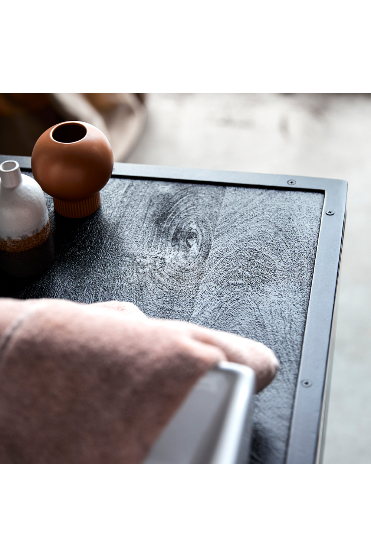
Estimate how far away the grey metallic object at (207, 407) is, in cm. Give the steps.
Edges: (144, 461), (247, 461)
True span ~ 7.6 cm
Span in the image = 247 - 144 = 103 px
Focal length ~ 520 px
Distance = focal length * true span / span in the image = 520 * 7.6 / 103 = 38.4 cm
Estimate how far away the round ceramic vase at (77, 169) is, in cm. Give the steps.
Edges: (74, 121), (74, 218)
True span ~ 12.9 cm
Span in the image = 218 - 121 = 97 px
Distance = focal length * true span / span in the image = 520 * 12.9 / 97 = 69.2 cm
